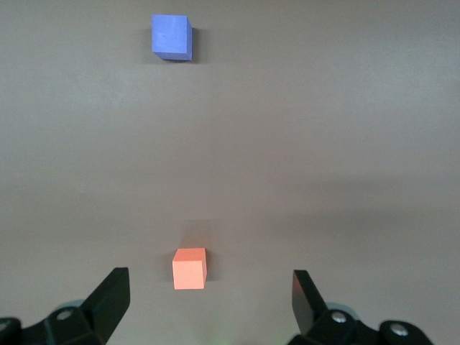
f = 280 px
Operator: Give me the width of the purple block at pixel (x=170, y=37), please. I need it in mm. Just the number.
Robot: 70
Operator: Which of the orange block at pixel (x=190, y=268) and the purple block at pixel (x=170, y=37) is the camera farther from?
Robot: orange block
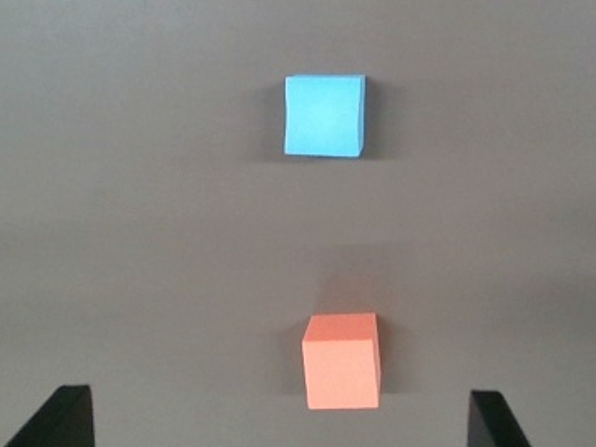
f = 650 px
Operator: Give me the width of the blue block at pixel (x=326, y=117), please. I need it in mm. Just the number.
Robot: 64
